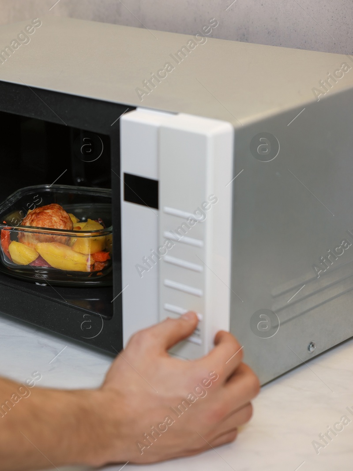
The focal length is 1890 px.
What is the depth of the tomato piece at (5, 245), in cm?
201.7
